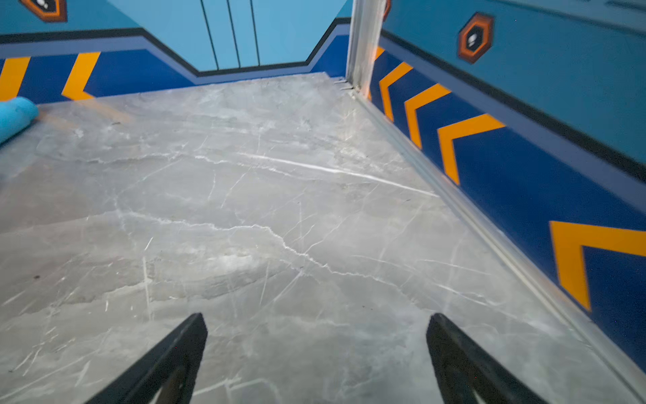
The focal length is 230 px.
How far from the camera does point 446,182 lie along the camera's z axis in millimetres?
328

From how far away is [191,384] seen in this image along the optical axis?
0.085m

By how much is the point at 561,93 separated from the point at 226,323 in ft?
1.071

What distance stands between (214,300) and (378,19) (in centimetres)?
46.6

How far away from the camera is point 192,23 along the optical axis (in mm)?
352

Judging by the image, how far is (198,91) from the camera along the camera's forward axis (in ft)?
1.235

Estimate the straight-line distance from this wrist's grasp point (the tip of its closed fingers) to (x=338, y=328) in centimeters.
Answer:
7.3

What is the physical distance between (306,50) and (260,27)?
3.52 inches

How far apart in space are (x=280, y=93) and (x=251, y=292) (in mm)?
314

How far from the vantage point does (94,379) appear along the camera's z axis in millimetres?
134

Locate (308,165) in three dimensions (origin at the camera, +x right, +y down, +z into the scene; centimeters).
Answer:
(-0.8, -3.3, 26.5)

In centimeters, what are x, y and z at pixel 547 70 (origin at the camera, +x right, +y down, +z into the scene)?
(21.1, -10.6, 20.5)

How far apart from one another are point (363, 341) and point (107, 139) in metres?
0.358

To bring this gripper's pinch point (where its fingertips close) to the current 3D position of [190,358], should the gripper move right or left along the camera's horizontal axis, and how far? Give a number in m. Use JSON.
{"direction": "left", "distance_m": 0.045}

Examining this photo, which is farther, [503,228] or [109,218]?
[503,228]

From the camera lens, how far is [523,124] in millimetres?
231

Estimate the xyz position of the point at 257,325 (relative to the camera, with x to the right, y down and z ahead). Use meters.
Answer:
(-0.039, 0.083, 0.155)

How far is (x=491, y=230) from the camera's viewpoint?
10.64 inches

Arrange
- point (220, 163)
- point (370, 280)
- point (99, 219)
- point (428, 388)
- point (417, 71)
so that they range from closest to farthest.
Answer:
point (428, 388) < point (370, 280) < point (99, 219) < point (220, 163) < point (417, 71)

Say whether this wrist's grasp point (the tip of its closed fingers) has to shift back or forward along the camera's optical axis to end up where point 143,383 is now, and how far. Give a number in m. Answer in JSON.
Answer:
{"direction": "back", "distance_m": 0.031}

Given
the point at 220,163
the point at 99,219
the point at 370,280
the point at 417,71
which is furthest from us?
the point at 417,71

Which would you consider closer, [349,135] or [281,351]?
[281,351]

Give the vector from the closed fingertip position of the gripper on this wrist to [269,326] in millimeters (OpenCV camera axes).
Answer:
(-30, 33, 61)

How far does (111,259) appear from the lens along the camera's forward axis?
18.3 centimetres

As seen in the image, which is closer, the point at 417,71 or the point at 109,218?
the point at 109,218

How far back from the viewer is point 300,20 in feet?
1.300

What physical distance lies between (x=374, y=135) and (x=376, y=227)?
5.75 inches
